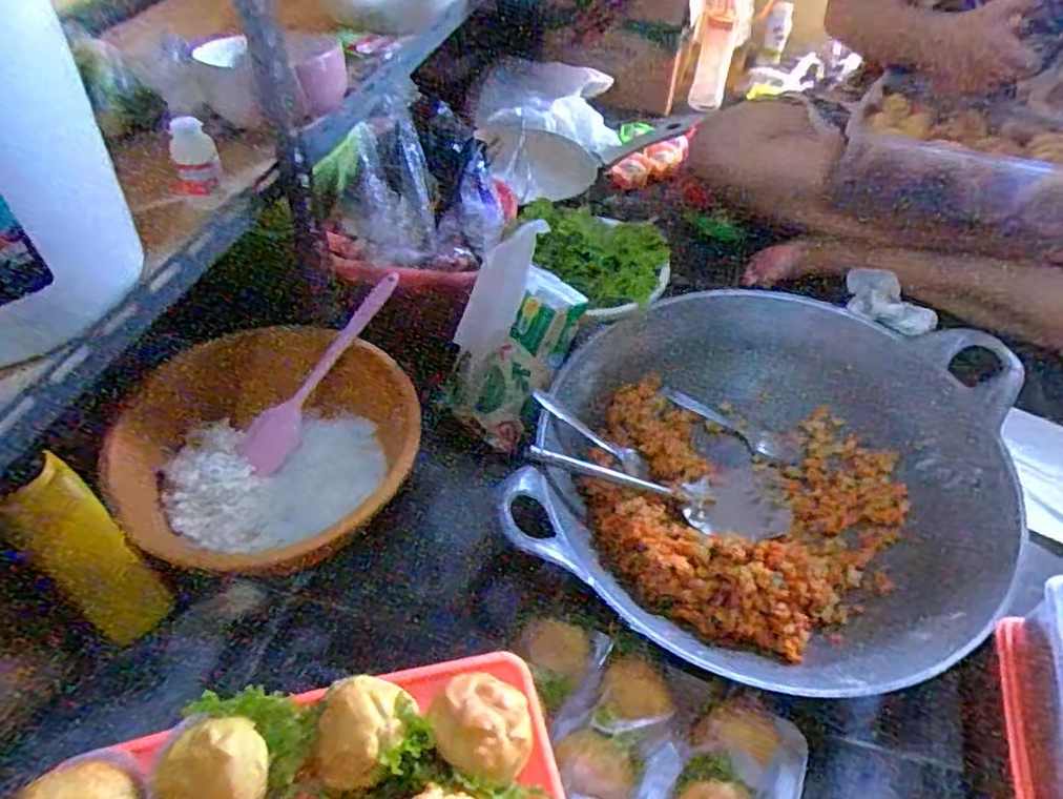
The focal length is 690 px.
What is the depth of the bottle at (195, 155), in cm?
57.3
